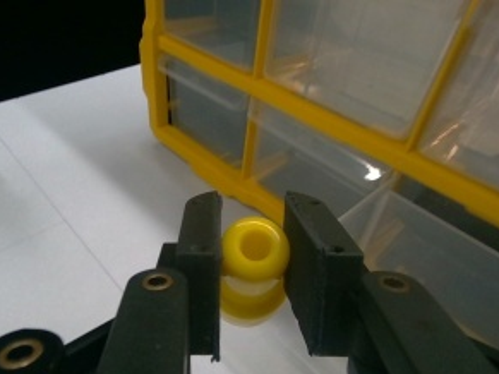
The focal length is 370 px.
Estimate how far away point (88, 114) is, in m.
0.459
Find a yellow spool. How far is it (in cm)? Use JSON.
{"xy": [256, 249], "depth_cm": 9.4}
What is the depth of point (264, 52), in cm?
26.2
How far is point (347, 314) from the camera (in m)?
0.076
